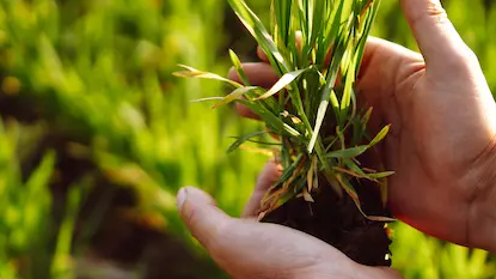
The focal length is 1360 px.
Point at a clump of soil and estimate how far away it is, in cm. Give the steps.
Position in the image: (341, 222)
Edges: (268, 212), (389, 235)
Apparent size = √((389 - 268)² + (235 - 212)²) = 123 px
Physical size ≈ 6.1 cm
Depth = focal length · physical size / apparent size = 1360 · 6.1 / 123 = 67.4 cm
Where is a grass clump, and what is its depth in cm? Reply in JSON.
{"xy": [317, 54], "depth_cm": 63.4}
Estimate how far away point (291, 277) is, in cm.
64.6
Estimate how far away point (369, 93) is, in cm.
72.5
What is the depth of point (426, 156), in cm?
69.9
